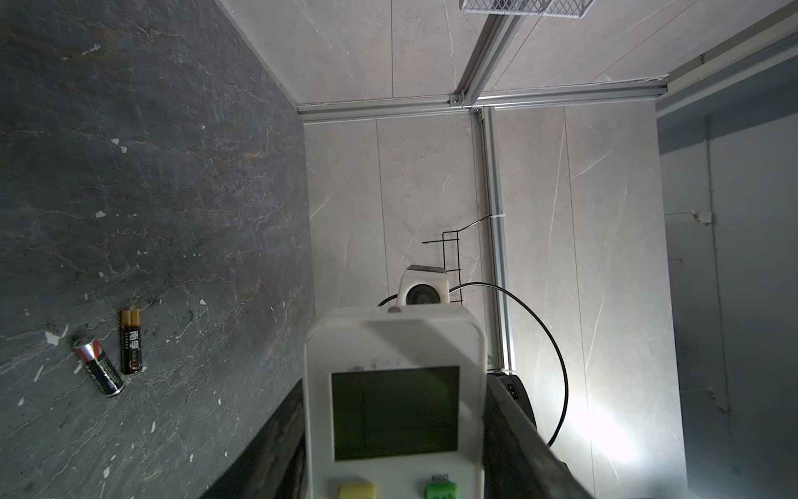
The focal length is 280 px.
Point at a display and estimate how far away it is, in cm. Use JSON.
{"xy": [397, 430], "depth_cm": 8.1}
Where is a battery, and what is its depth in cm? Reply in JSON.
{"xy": [89, 352], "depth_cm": 17.4}
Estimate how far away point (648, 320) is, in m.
0.757
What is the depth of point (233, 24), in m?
0.401
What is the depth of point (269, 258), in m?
0.450
